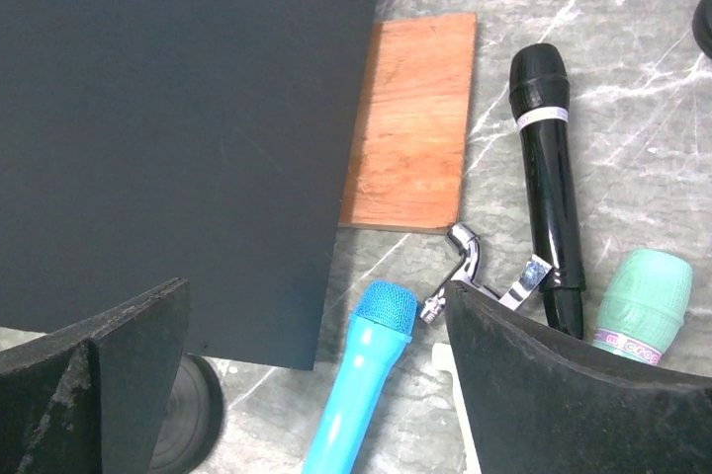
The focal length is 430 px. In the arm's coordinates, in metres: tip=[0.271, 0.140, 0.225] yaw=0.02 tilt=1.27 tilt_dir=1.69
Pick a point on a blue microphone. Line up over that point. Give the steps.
Blue microphone: at (384, 313)
Where the gripper would land: (404, 350)
Gap right in the picture ≈ -0.011 m
Gap up in the picture ≈ 0.024 m
Picture right, in the arm's axes = (cos(yaw), sin(yaw)) = (cos(0.02), sin(0.02)) = (1.000, 0.020)
Picture up, in the arm's axes = (-sin(yaw), cos(yaw)) = (-0.020, 1.000)
Move = gap right * picture right + gap up * picture up = -0.011 * (1.000, 0.020) + 0.024 * (-0.020, 1.000) = (-0.011, 0.024) m
New position = tip + move = (0.271, 0.140) + (-0.011, 0.024) = (0.260, 0.164) m
Distance to move = sqrt((-0.011)^2 + 0.024^2) = 0.026 m
Lined up before moving (within 0.02 m)? 0.026 >= 0.02, so no
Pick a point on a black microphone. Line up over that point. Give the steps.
Black microphone: at (538, 96)
Where the gripper would land: (404, 350)
Gap right in the picture ≈ 0.120 m
Gap up in the picture ≈ 0.188 m
Picture right, in the arm's axes = (cos(yaw), sin(yaw)) = (cos(0.02), sin(0.02)) = (1.000, 0.020)
Picture up, in the arm's axes = (-sin(yaw), cos(yaw)) = (-0.020, 1.000)
Move = gap right * picture right + gap up * picture up = 0.120 * (1.000, 0.020) + 0.188 * (-0.020, 1.000) = (0.116, 0.190) m
New position = tip + move = (0.271, 0.140) + (0.116, 0.190) = (0.387, 0.330) m
Distance to move = sqrt(0.116^2 + 0.190^2) = 0.223 m
Lined up before moving (within 0.02 m)? 0.223 >= 0.02, so no
